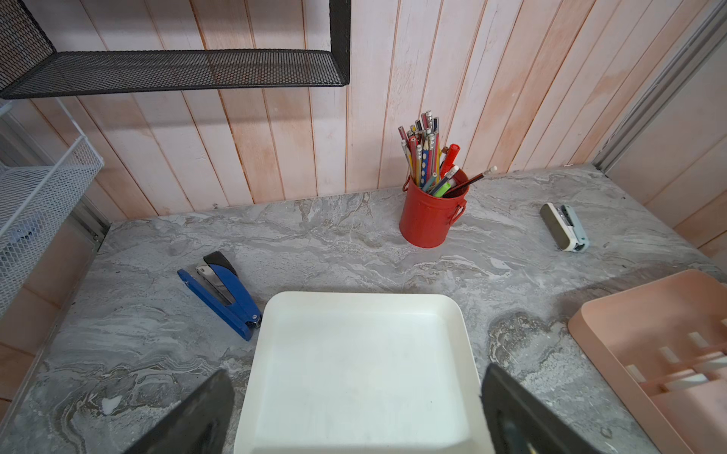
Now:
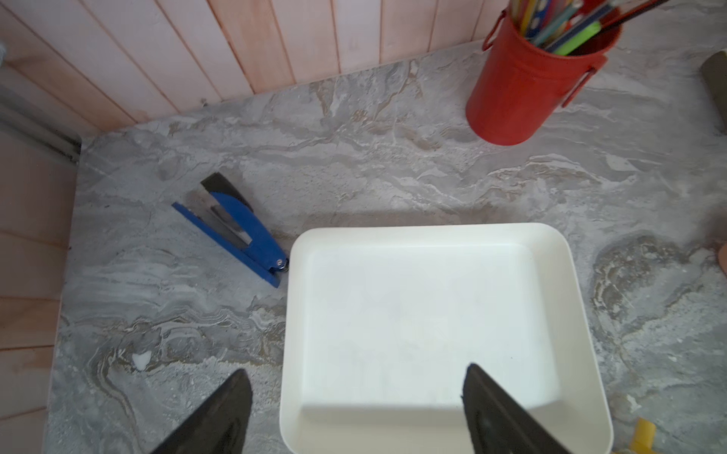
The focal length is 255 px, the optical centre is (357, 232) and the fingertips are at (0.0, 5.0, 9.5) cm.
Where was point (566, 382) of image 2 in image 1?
[473, 423]
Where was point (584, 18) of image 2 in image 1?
[440, 181]
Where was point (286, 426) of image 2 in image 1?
out of view
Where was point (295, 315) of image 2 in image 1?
[260, 360]
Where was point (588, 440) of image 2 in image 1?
out of view
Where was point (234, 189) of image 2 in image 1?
[228, 263]
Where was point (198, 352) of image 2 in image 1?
[167, 397]
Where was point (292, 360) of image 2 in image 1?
[251, 403]
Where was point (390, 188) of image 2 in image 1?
[345, 270]
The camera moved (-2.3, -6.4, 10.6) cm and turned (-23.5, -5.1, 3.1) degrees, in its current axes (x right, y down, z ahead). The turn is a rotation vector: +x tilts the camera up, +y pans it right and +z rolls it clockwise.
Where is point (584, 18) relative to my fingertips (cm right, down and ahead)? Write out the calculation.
In image 1: (440, 181)
Lens distortion: small
Corrected for the turn = (440, 181) rotated by (23.5, 5.1, -3.1) degrees = (479, 43)
Shift in x = 479 - 584 = -105 px
Pixels from centre = 479 - 357 = 122 px
Depth = (focal length * move right - pixels from centre * move ahead) / shift = (255 * (-2.3) - 122 * 10.6) / (-105) = (-586.5 - 1293.2) / (-105) = -1879.7 / (-105) = 17.9 cm
Right of the camera ≈ 16.0 cm
Down from the camera ≈ -14.1 cm
From the fingertips = (right, down, depth) - fingertips = (16.0, -14.1, 17.9) - (0.0, 5.0, 9.5) = (16.0, -19.1, 8.4) cm
Between the fingers? no
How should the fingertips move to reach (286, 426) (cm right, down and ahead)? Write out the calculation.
In image 1: out of view, so can't triangulate
Depth by eye ≈ 22.2 cm
Right of the camera ≈ -6.2 cm
Down from the camera ≈ 15.9 cm
From the fingertips = (right, down, depth) - fingertips = (-6.2, 15.9, 22.2) - (0.0, 5.0, 9.5) = (-6.2, 10.9, 12.7) cm
Between the fingers? no
